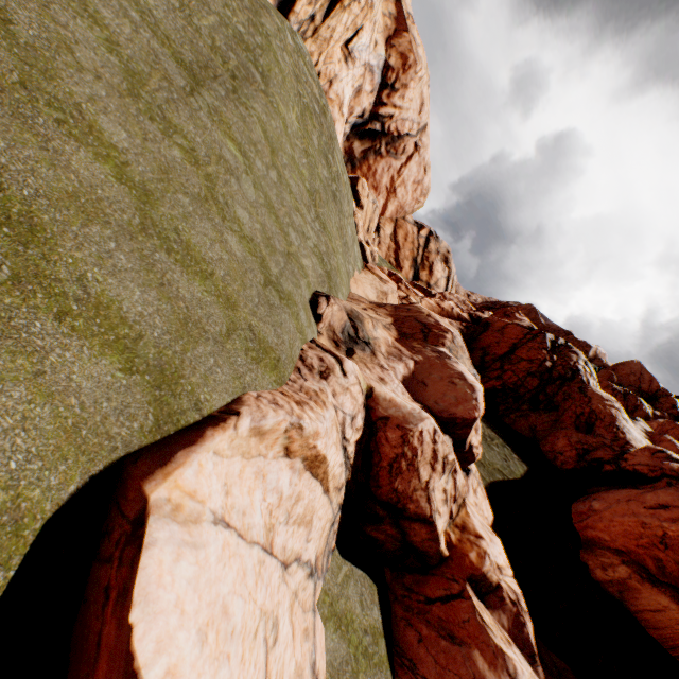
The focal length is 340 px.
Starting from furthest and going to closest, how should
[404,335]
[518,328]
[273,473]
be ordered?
[518,328]
[404,335]
[273,473]

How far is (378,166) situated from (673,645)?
5459cm

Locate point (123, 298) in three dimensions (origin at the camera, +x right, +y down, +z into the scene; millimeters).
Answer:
(-4148, -785, 6523)

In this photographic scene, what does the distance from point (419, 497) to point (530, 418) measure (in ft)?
84.4

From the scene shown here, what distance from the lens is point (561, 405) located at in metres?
33.8

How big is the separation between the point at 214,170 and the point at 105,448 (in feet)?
30.3

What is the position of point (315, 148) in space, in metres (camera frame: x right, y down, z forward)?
(-1.56, -12.51, 22.17)

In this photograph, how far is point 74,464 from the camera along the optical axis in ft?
16.1

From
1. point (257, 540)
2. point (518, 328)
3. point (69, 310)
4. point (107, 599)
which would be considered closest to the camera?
point (107, 599)

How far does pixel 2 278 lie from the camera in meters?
4.91

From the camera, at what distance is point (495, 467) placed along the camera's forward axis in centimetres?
2427

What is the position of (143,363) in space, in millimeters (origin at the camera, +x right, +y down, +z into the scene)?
(-3694, 450, 6406)

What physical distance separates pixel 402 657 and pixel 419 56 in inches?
2158

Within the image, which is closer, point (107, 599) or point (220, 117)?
point (107, 599)

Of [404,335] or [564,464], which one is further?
[564,464]

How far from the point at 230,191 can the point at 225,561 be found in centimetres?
1064

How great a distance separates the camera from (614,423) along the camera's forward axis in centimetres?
3075

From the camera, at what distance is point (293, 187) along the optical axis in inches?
661

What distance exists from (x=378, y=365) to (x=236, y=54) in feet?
50.8

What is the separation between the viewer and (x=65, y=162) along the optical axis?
21.5 ft

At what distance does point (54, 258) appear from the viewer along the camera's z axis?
18.5 feet

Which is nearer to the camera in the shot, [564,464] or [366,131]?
[564,464]

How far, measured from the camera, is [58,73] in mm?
7285
